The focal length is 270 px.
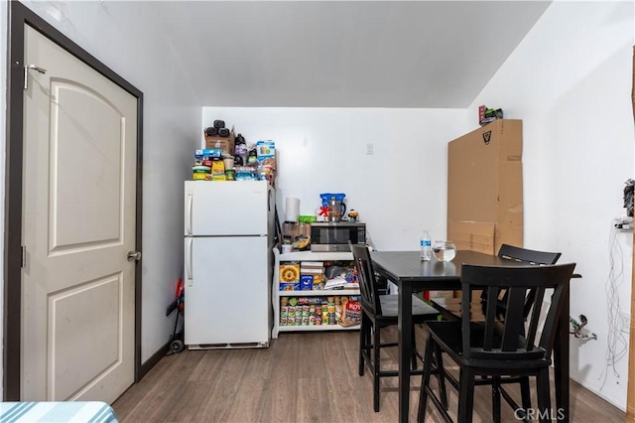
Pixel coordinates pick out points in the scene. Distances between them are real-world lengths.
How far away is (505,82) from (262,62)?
231cm

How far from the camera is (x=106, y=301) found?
1.66m

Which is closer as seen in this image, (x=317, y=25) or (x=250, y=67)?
(x=317, y=25)

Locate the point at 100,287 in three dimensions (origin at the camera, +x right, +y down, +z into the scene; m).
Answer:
(-1.27, 0.45, 1.61)

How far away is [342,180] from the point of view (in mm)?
3293

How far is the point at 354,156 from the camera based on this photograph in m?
3.30

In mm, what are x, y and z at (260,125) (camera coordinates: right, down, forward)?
(-673, -1013, 3240)

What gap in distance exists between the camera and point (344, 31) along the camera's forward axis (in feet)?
7.45

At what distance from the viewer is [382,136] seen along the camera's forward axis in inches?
131

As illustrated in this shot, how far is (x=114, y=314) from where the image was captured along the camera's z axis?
1.73 meters

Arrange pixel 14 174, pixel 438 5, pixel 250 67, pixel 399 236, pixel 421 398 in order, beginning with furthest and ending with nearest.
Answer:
pixel 399 236, pixel 250 67, pixel 438 5, pixel 421 398, pixel 14 174

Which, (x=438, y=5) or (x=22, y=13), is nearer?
(x=22, y=13)

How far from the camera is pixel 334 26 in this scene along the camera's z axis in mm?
2223

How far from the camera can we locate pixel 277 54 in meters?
2.49

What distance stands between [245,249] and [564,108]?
8.80ft

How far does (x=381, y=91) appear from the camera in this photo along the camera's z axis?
299cm

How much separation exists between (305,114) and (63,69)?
7.40 ft

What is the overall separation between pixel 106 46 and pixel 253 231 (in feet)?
5.13

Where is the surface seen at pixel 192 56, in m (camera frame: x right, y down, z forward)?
(-1.14, -1.42, 2.52)

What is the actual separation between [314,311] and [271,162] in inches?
63.9

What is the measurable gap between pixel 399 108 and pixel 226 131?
2026mm

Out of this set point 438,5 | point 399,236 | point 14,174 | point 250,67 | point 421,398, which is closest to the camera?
point 14,174
